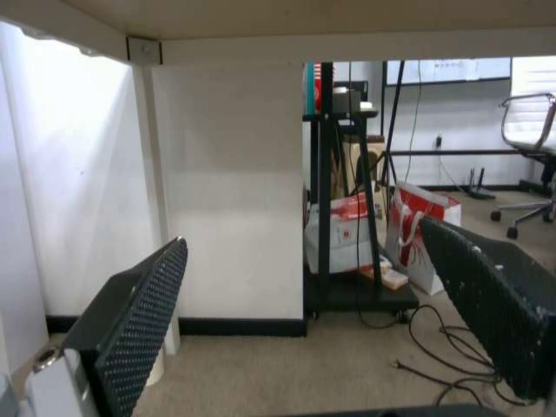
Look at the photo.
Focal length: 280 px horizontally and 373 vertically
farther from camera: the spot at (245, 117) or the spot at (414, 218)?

The spot at (414, 218).

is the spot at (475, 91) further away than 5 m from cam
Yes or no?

No.

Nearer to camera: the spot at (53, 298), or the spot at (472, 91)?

The spot at (53, 298).

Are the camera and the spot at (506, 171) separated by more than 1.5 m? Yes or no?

Yes.

